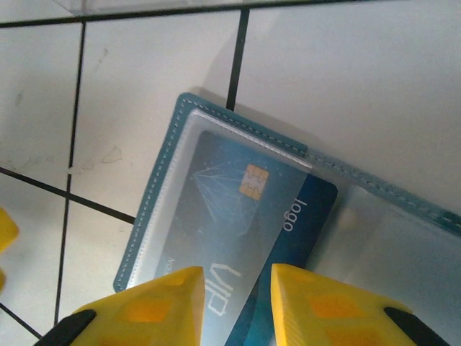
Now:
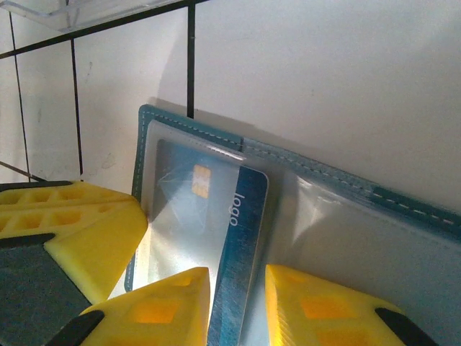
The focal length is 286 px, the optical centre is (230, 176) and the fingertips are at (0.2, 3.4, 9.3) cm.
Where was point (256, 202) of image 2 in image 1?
[319, 210]
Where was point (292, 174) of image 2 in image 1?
[356, 188]
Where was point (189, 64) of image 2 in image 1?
[235, 65]
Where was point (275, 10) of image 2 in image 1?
[336, 27]
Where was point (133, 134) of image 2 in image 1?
[152, 129]
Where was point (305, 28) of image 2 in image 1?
[367, 46]
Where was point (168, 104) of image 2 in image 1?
[215, 96]
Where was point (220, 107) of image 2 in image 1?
[268, 108]
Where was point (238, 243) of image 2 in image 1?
[289, 248]
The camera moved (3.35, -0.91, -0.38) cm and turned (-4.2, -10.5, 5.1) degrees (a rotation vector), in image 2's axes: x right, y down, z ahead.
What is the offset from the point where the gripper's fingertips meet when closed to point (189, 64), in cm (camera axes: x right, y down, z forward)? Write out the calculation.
In image 1: (235, 65)
Lens distortion: small
Without the rotation = (235, 65) rotated by (4.2, 10.5, -5.1) degrees = (278, 35)
Parallax in x = 278 − 189 = 89 px
Pixels from centre = 278 − 230 = 48 px
Depth = (focal length × move right − pixels from centre × move ahead) / parallax = (286 × 3.35 − 48 × (-0.38)) / 89 = (958.1 − (-18.24)) / 89 = 976.34 / 89 = 11.0 cm
Right of the camera = (x − centre x) × depth / focal length = (189 − 230) × 11.0 / 286 = -1.6 cm
Down from the camera = (y − centre y) × depth / focal length = (64 − 176) × 11.0 / 286 = -4.3 cm
From the fingertips = (right, down, depth) − fingertips = (-1.6, -4.3, 11.0) − (0.2, 3.4, 9.3) = (-1.8, -7.7, 1.7) cm
Between the fingers? no
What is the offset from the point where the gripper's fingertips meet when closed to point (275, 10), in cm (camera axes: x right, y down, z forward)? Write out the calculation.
In image 1: (336, 27)
Lens distortion: small
Without the rotation = (336, 27) rotated by (4.2, 10.5, -5.1) degrees = (390, -29)
Parallax in x = 390 − 275 = 115 px
Pixels from centre = 390 − 230 = 160 px
Depth = (focal length × move right − pixels from centre × move ahead) / parallax = (286 × 3.35 − 160 × (-0.38)) / 115 = (958.1 − (-60.8)) / 115 = 1018.9 / 115 = 8.9 cm
Right of the camera = (x − centre x) × depth / focal length = (275 − 230) × 8.9 / 286 = 1.4 cm
Down from the camera = (y − centre y) × depth / focal length = (10 − 176) × 8.9 / 286 = -5.2 cm
From the fingertips = (right, down, depth) − fingertips = (1.4, -5.2, 8.9) − (0.2, 3.4, 9.3) = (1.2, -8.6, -0.4) cm
Between the fingers? no
